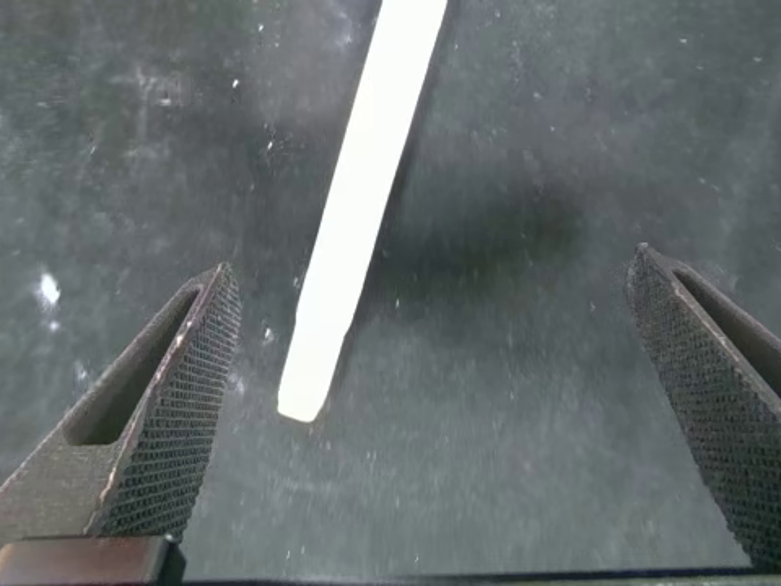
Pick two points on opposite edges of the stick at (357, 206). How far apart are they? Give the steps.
Actual size ≈ 1.7 cm
Edges: (327, 197), (384, 214)
Apparent size = sqrt((384 - 327)^2 + (214 - 197)^2) = 59 px
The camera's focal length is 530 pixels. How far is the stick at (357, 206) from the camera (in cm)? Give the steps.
Distance = focal length * actual size / apparent size = 530 * 1.7 / 59 = 15.3 cm
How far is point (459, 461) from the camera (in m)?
0.169
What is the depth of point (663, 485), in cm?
16.7
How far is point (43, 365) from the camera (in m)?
0.170
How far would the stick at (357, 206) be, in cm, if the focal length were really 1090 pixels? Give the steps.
Distance = focal length * actual size / apparent size = 1090 * 1.7 / 59 = 31.4 cm
